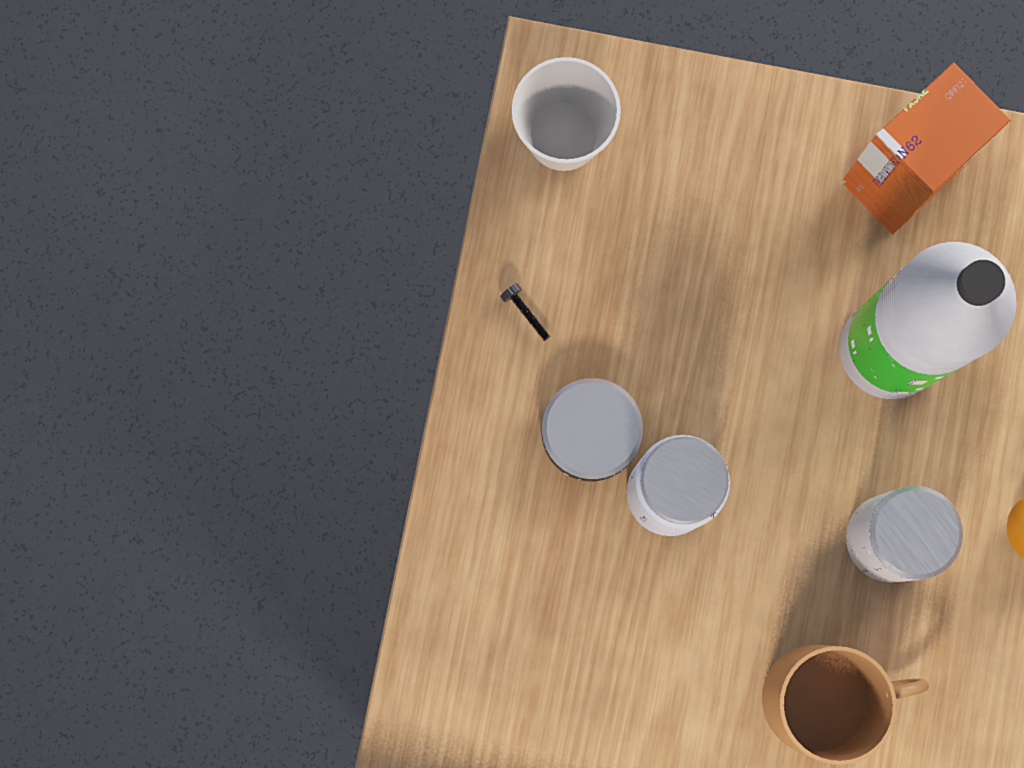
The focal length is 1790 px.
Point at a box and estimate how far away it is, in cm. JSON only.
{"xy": [924, 148], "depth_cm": 140.5}
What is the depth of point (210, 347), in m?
2.434
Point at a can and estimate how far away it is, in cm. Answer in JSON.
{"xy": [591, 429], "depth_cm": 149.7}
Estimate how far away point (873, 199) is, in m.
1.525
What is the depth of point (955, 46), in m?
2.485
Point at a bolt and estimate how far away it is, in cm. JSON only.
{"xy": [524, 309], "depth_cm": 153.4}
